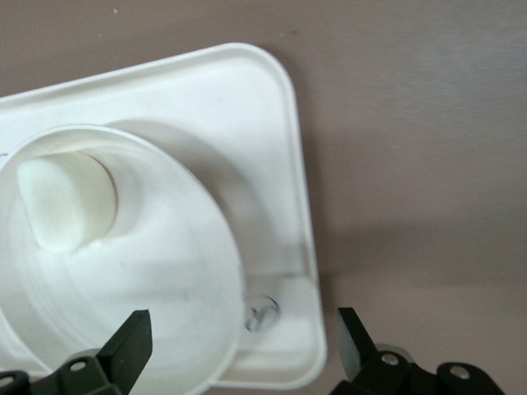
When the tray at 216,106 and the plate at 167,259 are compared by distance to the fingertips, the closer is the plate.
